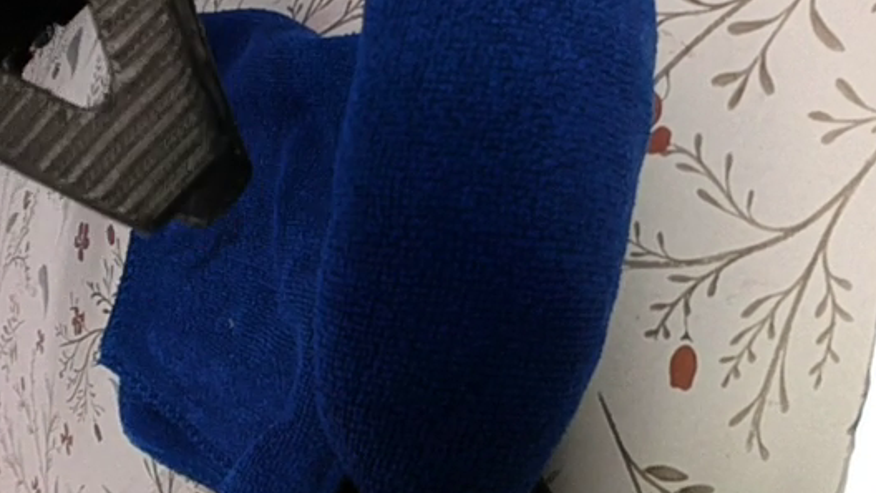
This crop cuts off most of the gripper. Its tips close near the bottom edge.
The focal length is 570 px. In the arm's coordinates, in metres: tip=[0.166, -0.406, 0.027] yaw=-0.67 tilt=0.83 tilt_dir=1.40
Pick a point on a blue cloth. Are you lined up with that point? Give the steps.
Blue cloth: at (385, 326)
Going straight down, the gripper lands at: (491, 448)
Offset right in the image: about 0.009 m (measured parallel to the ground, though from here the point appears left of the landing spot)
Offset up in the image: about 0.027 m
Image right, in the arm's axes = (cos(yaw), sin(yaw)) = (cos(-0.67), sin(-0.67)) = (0.784, -0.621)
Image up, in the arm's axes = (-sin(yaw), cos(yaw)) = (0.621, 0.784)
Move = offset right * image right + offset up * image up = 0.009 * (0.784, -0.621) + 0.027 * (0.621, 0.784) = (0.024, 0.016) m
New position = tip + move = (0.166, -0.406) + (0.024, 0.016) = (0.190, -0.390) m
Distance to move = sqrt(0.024^2 + 0.016^2) = 0.029 m
Lined up (within 0.02 m)? 0.029 >= 0.02, so no
